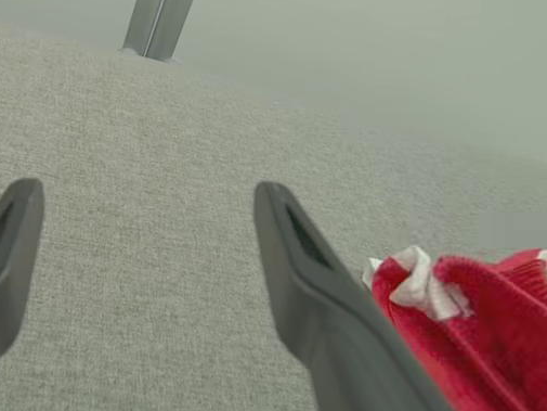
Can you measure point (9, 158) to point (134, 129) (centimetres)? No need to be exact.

9 cm

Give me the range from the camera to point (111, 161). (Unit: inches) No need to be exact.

11 in

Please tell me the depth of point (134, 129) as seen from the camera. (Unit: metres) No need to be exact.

0.31 m

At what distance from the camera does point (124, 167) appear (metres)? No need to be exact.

0.27 m

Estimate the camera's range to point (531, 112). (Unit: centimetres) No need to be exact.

98 cm

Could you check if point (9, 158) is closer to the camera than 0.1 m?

no

